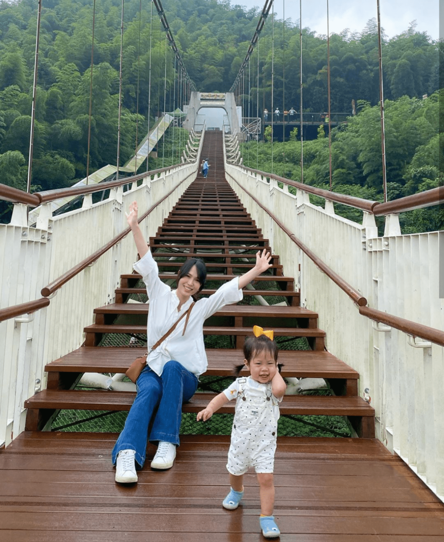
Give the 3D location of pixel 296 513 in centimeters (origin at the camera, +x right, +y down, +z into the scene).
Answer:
(27, 87, 164)

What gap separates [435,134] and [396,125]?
2.19 meters

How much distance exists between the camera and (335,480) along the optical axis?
1877mm

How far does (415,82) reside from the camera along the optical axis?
2297cm

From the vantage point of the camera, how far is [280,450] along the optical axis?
2186mm

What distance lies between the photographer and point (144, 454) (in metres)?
1.93

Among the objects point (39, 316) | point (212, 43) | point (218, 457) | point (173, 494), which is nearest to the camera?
point (173, 494)

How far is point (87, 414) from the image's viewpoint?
709 cm

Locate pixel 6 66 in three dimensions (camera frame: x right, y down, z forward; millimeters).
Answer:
(-12053, -11447, 25656)

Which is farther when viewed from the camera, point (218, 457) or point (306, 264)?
point (306, 264)

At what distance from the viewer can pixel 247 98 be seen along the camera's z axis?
51.1 metres

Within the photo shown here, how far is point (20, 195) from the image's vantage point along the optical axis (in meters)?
2.12

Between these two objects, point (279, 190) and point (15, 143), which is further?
point (15, 143)

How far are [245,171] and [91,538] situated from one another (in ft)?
30.3

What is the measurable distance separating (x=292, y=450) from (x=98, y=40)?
123 ft

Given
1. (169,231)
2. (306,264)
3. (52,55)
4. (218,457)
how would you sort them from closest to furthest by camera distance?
1. (218,457)
2. (306,264)
3. (169,231)
4. (52,55)

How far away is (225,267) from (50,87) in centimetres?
2609

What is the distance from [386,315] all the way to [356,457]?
2.20ft

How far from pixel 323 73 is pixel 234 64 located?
36180 millimetres

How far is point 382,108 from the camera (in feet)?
10.8

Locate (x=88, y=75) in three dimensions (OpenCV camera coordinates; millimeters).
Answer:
(-6930, -10170, 23859)

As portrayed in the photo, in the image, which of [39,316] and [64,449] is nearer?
[64,449]

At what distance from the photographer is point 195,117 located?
50.4 m
